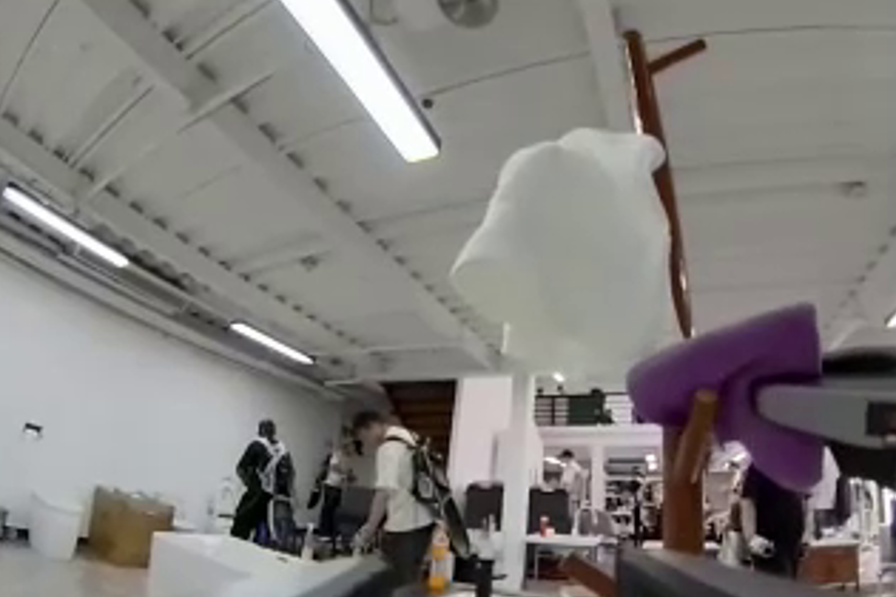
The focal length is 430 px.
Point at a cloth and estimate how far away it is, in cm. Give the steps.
Position in the image: (567, 262)
Endpoints: (452, 267), (667, 247)
Size in pixels = sqrt((667 - 452)**2 + (267 - 247)**2) = 216 px
Real size ~ 17.3 cm
Distance = focal length * real size / size in pixels = 430 * 17.3 / 216 = 34.4 cm
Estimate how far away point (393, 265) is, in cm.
325.8
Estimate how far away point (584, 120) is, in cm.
191.3
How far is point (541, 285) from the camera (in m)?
0.330
